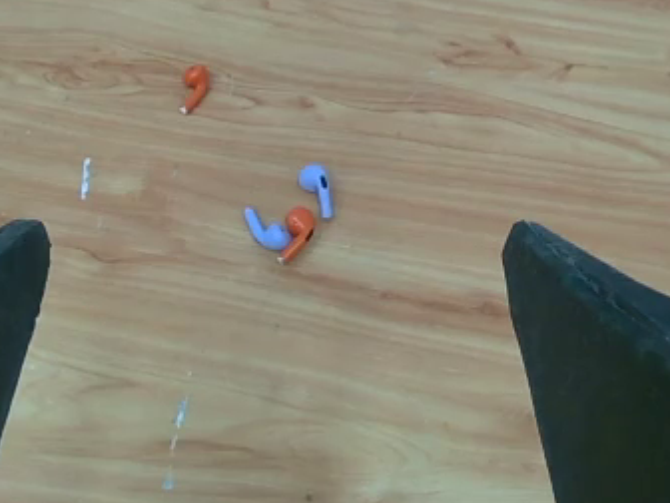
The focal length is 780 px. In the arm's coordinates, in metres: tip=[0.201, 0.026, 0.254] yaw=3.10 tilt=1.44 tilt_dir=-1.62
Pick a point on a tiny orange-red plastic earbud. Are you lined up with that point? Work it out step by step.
Tiny orange-red plastic earbud: pixel (302, 220)
Going straight down, the gripper lands at: (266, 475)
Offset right in the image ≈ 0.015 m
Offset up in the image ≈ 0.127 m
Image right, in the arm's axes = (cos(yaw), sin(yaw)) = (cos(3.10), sin(3.10)) = (-0.999, 0.042)
Image up, in the arm's axes = (-sin(yaw), cos(yaw)) = (-0.042, -0.999)
Move = offset right × image right + offset up × image up = 0.015 × (-0.999, 0.042) + 0.127 × (-0.042, -0.999) = (-0.020, -0.126) m
Target = tip + move = (0.201, 0.026) + (-0.020, -0.126) = (0.181, -0.100) m
Distance to move = √((-0.020)² + (-0.126)²) = 0.128 m
Lined up (within 0.02 m)? 0.128 ≥ 0.02, so no
